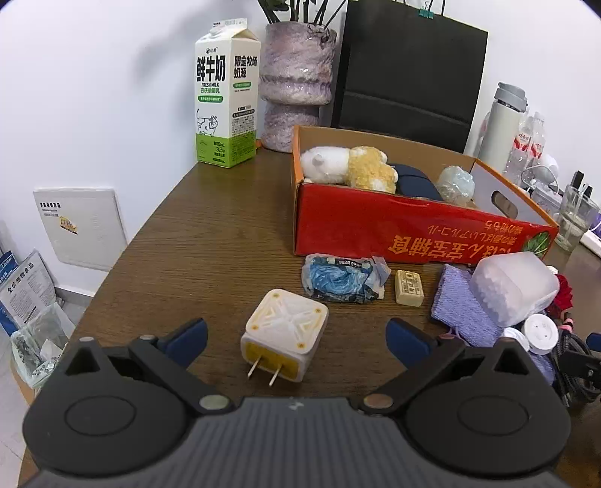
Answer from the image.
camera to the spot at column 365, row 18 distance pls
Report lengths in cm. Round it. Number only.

34

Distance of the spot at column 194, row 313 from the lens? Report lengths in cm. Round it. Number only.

19

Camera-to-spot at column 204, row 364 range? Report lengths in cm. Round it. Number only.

16

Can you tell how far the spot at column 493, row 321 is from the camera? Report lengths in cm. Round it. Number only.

20

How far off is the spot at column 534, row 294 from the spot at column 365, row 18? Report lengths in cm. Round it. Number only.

47

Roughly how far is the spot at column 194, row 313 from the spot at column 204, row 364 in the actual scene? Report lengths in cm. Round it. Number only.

4

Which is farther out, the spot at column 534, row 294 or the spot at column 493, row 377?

spot at column 534, row 294

